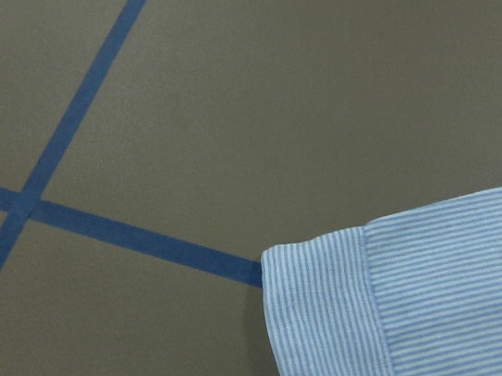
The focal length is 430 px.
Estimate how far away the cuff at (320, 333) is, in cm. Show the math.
Physical size ≈ 4.2 cm
Edge pixels: (270, 344), (378, 321)
Size in pixels = sqrt((378 - 270)^2 + (344 - 321)^2) = 110 px
Distance from the camera = focal length * physical size / size in pixels = 430 * 4.2 / 110 = 16.4 cm
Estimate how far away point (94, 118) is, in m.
0.208
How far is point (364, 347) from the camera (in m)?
0.159
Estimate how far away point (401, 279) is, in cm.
17.2
